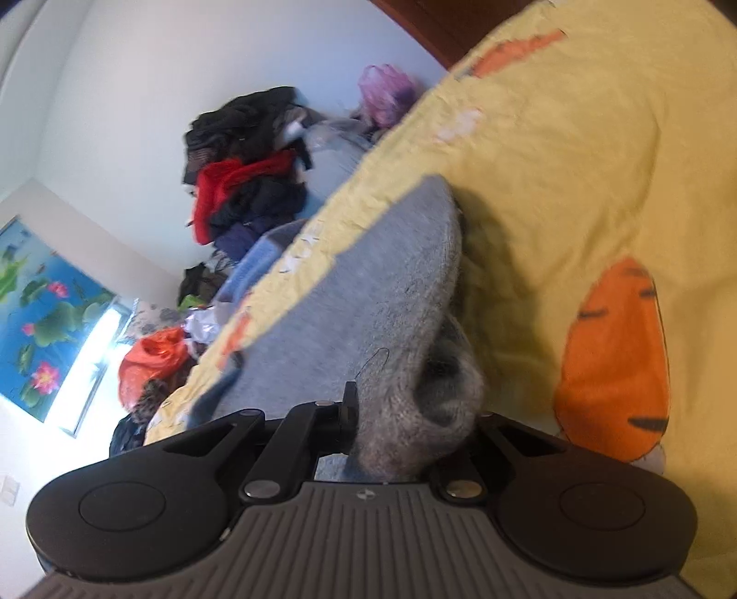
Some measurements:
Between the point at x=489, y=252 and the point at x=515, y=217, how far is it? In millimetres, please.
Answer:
Around 27 mm, point to point.
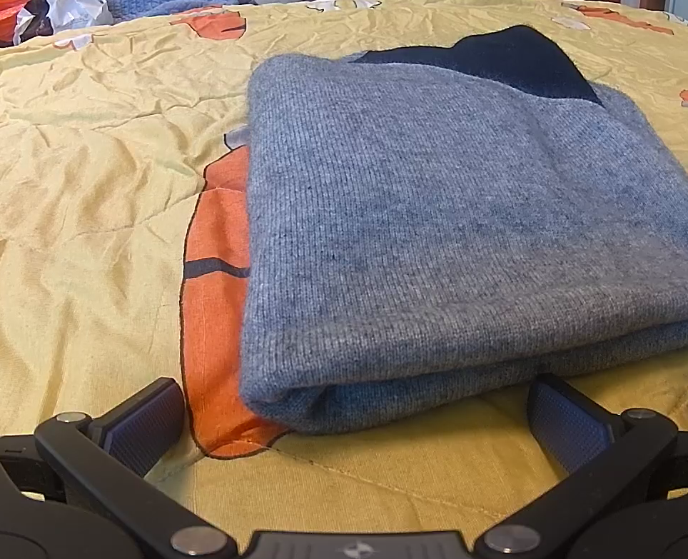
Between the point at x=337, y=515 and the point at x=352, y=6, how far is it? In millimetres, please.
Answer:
Around 662 mm, point to point.
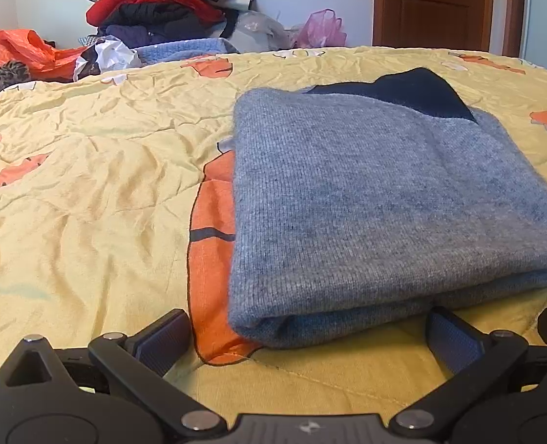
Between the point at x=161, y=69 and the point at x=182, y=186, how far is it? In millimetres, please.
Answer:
Around 480 mm, point to point.
